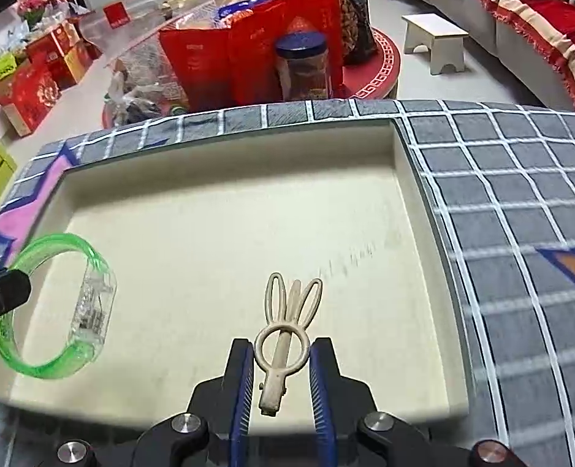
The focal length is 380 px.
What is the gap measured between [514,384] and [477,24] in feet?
5.190

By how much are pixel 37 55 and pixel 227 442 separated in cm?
261.6

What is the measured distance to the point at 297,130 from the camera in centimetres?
28.0

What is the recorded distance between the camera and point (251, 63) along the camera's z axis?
0.610 m

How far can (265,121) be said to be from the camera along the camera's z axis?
34.5 cm

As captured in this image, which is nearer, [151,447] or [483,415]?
[151,447]

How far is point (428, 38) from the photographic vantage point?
1.355m

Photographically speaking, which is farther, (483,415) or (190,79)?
(190,79)

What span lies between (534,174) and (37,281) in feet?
1.359

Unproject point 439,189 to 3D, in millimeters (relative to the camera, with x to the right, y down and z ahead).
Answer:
(113, -34, 264)

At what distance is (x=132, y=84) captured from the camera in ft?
2.350

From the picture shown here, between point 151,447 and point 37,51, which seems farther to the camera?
point 37,51

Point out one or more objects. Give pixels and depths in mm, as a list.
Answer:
- tray [228, 163]: 294 mm
- grey checked cloth [534, 182]: 256 mm
- cream rabbit-ear hair clip [286, 329]: 130 mm

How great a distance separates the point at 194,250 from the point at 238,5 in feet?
2.477

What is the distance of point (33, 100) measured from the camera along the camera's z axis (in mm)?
1734

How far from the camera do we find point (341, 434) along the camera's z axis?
71 mm

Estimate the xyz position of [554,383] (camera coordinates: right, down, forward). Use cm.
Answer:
(15.1, 8.1, 16.0)

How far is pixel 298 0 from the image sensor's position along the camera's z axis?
60.6cm
